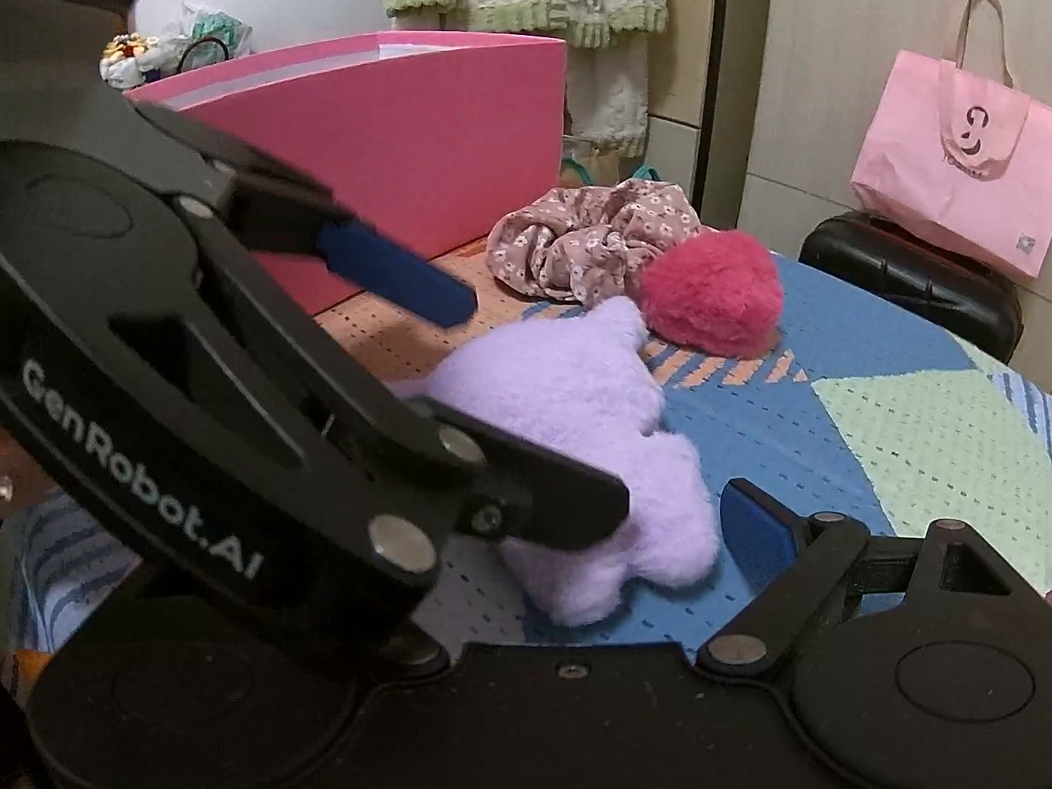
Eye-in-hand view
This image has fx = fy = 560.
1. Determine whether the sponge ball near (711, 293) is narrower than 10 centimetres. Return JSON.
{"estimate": true}
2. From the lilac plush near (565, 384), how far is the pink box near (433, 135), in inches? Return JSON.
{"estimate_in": 7}
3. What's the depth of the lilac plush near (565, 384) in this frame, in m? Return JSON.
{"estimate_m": 0.14}
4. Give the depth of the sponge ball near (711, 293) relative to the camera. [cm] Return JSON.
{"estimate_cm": 21}
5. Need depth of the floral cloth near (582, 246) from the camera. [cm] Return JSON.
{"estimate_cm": 23}
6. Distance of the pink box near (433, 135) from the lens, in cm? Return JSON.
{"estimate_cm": 25}
